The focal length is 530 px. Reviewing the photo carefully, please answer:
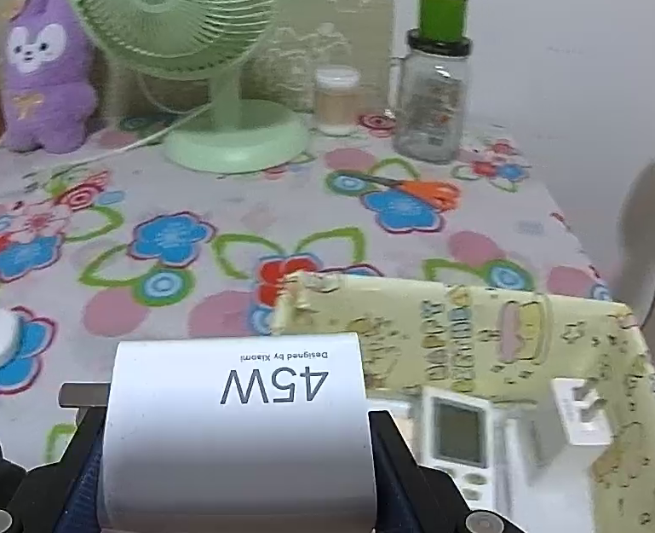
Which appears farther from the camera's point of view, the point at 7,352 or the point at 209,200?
the point at 209,200

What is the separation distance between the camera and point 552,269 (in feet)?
1.45

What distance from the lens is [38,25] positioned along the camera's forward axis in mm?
523

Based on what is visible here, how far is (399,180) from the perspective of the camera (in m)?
0.54

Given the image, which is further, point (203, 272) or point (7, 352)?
point (203, 272)

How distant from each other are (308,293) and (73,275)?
0.24m

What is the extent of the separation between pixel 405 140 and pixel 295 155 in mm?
125

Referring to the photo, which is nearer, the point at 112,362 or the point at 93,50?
the point at 112,362

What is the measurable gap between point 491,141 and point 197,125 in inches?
14.51

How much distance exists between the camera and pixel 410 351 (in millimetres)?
280

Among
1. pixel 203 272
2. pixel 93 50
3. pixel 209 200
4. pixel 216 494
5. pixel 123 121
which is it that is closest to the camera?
pixel 216 494

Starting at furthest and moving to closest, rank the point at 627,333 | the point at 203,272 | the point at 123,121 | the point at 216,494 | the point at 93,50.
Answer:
the point at 123,121, the point at 93,50, the point at 203,272, the point at 627,333, the point at 216,494

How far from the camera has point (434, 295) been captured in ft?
0.86

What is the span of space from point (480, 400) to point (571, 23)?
0.58 m

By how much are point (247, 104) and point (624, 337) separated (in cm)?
52.1

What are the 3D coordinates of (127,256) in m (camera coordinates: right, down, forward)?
(-0.169, -0.009, 0.423)

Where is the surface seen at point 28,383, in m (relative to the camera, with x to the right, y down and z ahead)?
(-0.202, 0.080, 0.310)

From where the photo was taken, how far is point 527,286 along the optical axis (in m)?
0.42

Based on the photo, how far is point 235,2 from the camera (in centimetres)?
40.0

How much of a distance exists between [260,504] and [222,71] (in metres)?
0.45

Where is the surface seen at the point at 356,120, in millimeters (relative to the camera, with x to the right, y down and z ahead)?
(39, -177, 624)

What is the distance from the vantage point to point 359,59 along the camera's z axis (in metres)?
0.65

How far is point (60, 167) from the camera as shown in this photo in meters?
0.55
